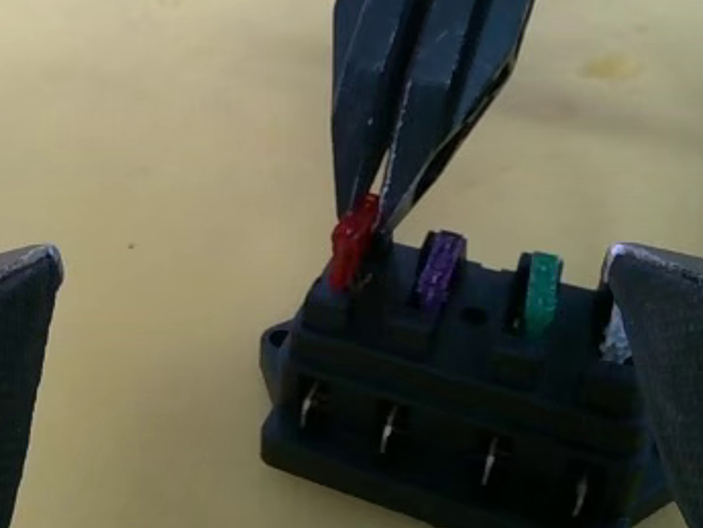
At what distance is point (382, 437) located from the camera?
15.8 cm

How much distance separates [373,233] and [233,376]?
45 mm

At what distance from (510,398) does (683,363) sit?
0.06m

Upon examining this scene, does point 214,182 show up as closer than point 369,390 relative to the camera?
No

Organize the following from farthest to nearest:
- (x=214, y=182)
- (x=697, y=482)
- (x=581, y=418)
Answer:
(x=214, y=182), (x=581, y=418), (x=697, y=482)

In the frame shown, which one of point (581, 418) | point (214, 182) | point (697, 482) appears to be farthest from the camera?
point (214, 182)

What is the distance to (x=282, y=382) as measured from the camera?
162 millimetres

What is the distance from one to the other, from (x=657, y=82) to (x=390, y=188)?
15.6 centimetres

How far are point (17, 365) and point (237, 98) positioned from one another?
18.8 cm

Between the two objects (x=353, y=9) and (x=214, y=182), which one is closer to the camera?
(x=353, y=9)

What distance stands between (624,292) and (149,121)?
0.18m

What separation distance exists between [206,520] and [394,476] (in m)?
0.04

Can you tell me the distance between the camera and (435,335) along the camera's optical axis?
0.15 metres

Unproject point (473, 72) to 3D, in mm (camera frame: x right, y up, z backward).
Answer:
(21, 34, -144)

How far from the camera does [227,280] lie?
0.19m

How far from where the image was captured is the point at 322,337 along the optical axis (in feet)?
0.51

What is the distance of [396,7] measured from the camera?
14.7 centimetres

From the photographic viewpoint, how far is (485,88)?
147 millimetres

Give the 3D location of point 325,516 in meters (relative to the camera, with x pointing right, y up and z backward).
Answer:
(-0.005, -0.047, -0.155)

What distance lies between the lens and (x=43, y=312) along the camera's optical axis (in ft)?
0.31

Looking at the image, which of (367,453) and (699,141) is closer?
(367,453)

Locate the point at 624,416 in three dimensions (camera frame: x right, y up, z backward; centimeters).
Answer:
(4.5, -2.5, -14.4)

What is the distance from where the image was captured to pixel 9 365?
80 mm
